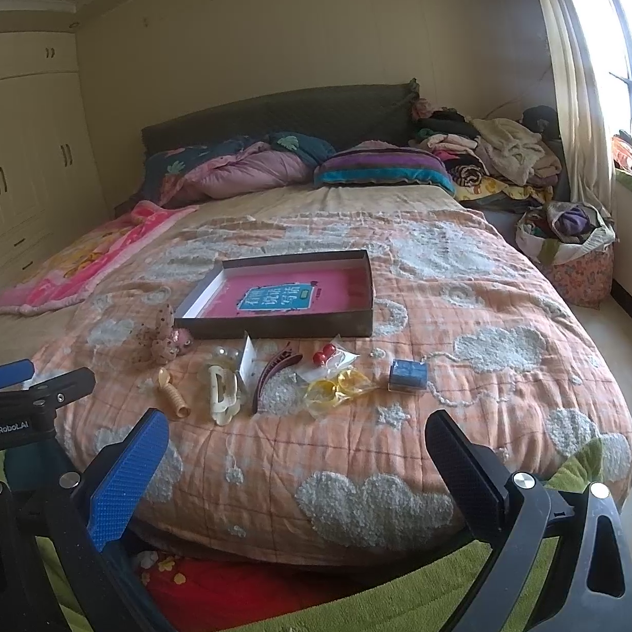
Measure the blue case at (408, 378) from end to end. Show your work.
True size ≈ 3.5 cm
Opposite edges: (407, 392), (410, 360)
Apparent size = √((410 − 407)² + (392 − 360)²) = 32 px
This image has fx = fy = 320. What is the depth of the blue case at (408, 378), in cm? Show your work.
Depth = focal length × true size ÷ apparent size = 320 × 3.5 ÷ 32 = 35.0 cm
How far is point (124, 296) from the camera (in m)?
0.655
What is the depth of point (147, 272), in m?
0.756
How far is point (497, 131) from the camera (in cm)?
134.5
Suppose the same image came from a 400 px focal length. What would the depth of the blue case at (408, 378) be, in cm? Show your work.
Depth = focal length × true size ÷ apparent size = 400 × 3.5 ÷ 32 = 43.8 cm
